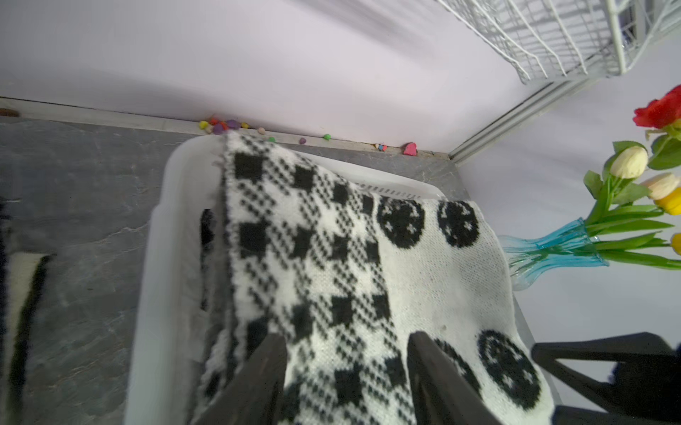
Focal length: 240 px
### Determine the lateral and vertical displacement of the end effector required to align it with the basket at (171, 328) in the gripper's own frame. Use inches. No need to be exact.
left 4 inches, down 1 inch

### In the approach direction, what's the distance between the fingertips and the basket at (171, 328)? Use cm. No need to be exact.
3 centimeters

